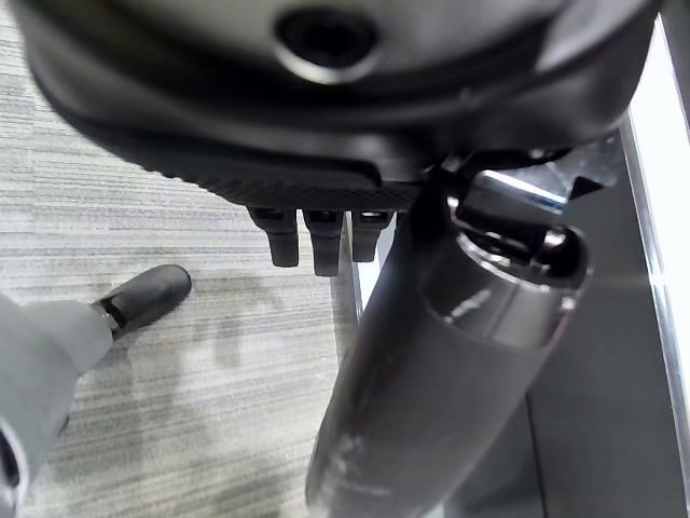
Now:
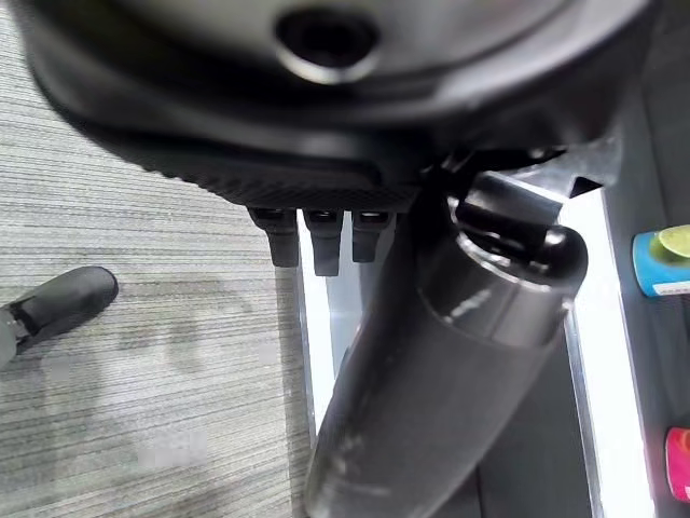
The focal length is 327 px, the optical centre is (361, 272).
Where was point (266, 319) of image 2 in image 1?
[322, 313]
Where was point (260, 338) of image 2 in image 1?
[317, 331]
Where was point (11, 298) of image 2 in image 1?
[100, 294]
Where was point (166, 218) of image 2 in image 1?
[230, 218]
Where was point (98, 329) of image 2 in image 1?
[175, 322]
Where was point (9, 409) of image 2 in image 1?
[101, 395]
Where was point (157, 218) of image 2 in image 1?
[223, 218]
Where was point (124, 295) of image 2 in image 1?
[197, 290]
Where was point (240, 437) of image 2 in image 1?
[302, 425]
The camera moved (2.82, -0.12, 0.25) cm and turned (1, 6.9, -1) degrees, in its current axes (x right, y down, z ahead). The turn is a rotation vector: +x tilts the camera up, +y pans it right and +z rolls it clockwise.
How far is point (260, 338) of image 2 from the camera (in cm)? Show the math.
Same point in image 1: (317, 331)
Lens distortion: small
With the camera's turn undone = (317, 331) rotated by (-1, -6.9, 1) degrees = (275, 337)
Disparity in x = 275 − 260 = 15 px
Pixels from centre = 275 − 361 = -86 px
Depth = (focal length × move right − pixels from centre × move ahead) ÷ disparity = (327 × 2.82 − (-86) × 0.25) ÷ 15 = (922.14 − (-21.5)) ÷ 15 = 943.64 ÷ 15 = 62.9 cm
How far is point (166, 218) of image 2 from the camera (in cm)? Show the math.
Same point in image 1: (230, 218)
Lens distortion: small
With the camera's turn undone = (230, 218) rotated by (-1, -6.9, 1) degrees = (183, 218)
Disparity in x = 183 − 166 = 17 px
Pixels from centre = 183 − 361 = -178 px
Depth = (focal length × move right − pixels from centre × move ahead) ÷ disparity = (327 × 2.82 − (-178) × 0.25) ÷ 17 = (922.14 − (-44.5)) ÷ 17 = 966.64 ÷ 17 = 56.9 cm
